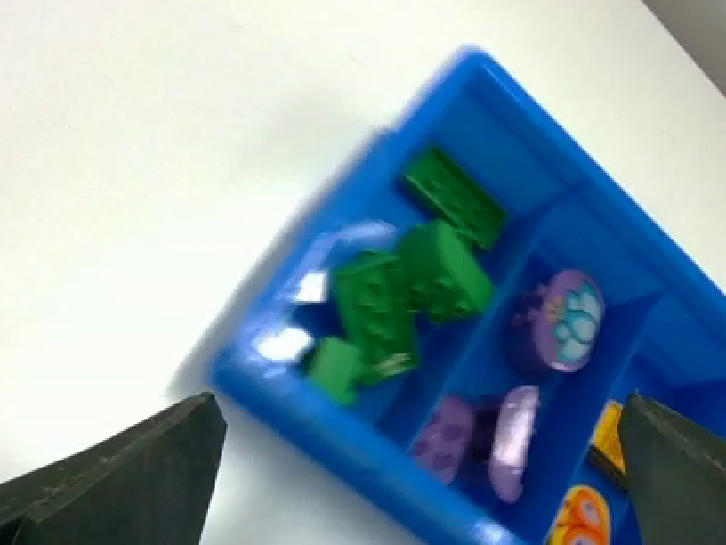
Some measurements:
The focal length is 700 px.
Which lies at the greater depth: the spot at (538, 526) or the spot at (461, 187)?
Answer:
the spot at (461, 187)
Which lies at the greater depth: the spot at (146, 15) or the spot at (57, 439)?
Answer:
the spot at (146, 15)
Which lies at the greater depth: the spot at (548, 162) or the spot at (25, 378)?
Answer:
the spot at (548, 162)
Range to the spot at (86, 148)? A rough figure will do. Say it as you would aloud.
Answer:
fourteen inches
Quick check: how far is the spot at (548, 162) from the spot at (57, 439)? A rough figure will do. Say it as you would aloud.
Answer:
eleven inches
